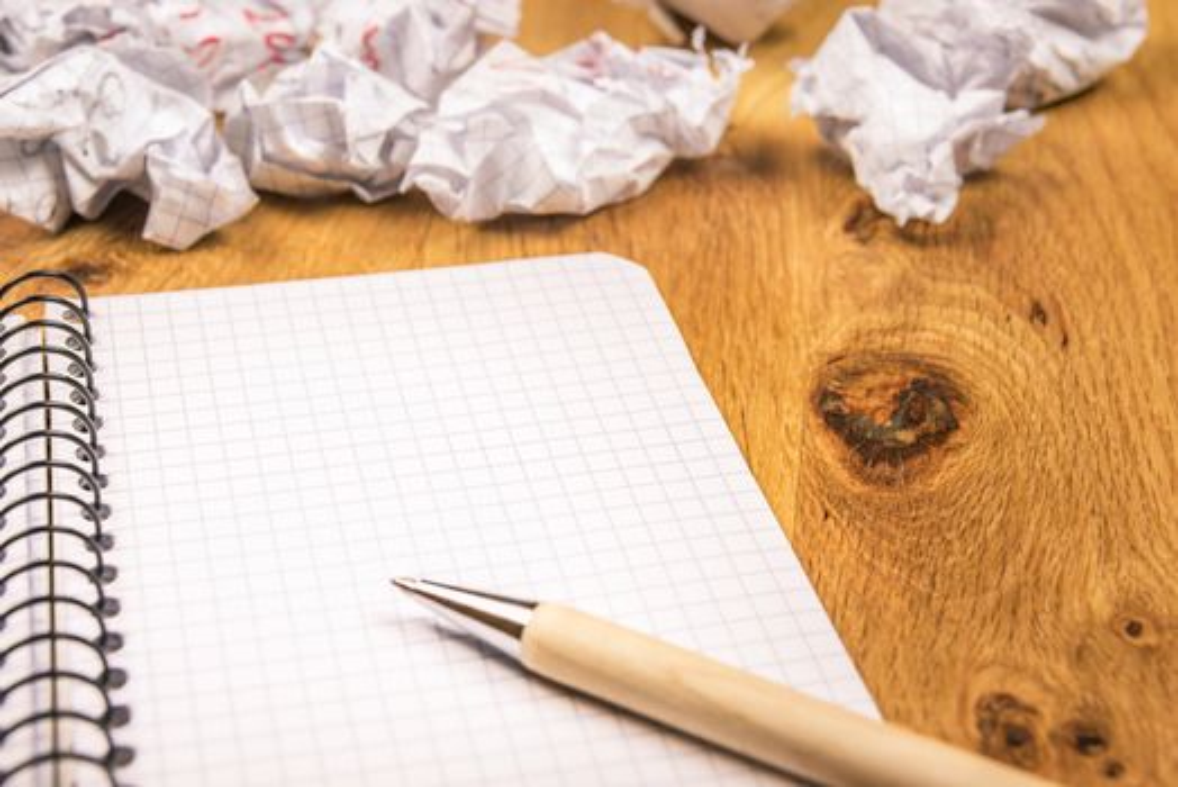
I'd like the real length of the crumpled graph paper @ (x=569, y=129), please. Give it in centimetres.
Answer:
6.5
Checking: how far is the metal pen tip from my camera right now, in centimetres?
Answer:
35.6
